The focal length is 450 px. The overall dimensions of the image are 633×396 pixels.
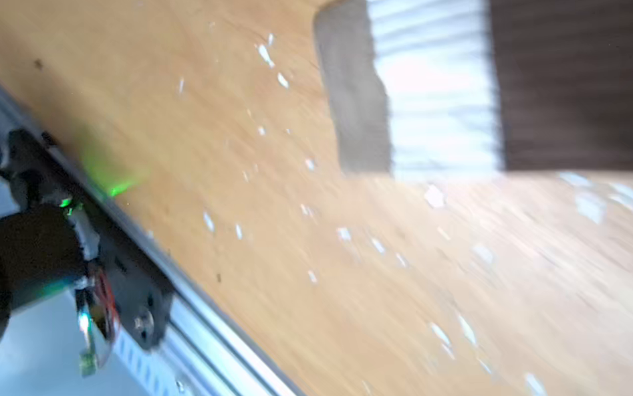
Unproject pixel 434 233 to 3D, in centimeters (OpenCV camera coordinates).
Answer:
(4.8, 1.3, 18.1)

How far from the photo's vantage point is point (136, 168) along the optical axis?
29.2 cm

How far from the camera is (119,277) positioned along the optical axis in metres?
0.32

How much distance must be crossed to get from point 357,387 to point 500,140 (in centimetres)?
14.2

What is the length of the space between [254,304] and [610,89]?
0.20 meters

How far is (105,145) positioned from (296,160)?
160 mm

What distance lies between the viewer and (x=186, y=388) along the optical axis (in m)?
0.33

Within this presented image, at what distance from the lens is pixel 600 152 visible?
0.14 meters

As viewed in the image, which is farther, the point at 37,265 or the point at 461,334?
the point at 37,265

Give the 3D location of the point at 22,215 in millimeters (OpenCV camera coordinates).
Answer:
(-196, 10, 315)

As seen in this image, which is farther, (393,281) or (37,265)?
(37,265)

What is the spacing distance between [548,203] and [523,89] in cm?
3.8

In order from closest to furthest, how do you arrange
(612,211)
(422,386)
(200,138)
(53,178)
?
1. (612,211)
2. (422,386)
3. (200,138)
4. (53,178)

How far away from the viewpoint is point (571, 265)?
0.501ft

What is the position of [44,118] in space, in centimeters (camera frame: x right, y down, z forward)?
(-19.9, -5.5, 34.2)

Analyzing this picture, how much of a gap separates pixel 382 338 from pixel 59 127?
10.60 inches

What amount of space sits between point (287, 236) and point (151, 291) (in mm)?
128

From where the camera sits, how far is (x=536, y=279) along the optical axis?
0.531ft

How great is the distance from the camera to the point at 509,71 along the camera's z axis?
0.14 m

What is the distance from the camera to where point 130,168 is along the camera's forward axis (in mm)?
296

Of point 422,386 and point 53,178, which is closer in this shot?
point 422,386

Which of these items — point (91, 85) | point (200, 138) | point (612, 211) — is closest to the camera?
point (612, 211)

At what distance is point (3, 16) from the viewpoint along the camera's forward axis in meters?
0.34
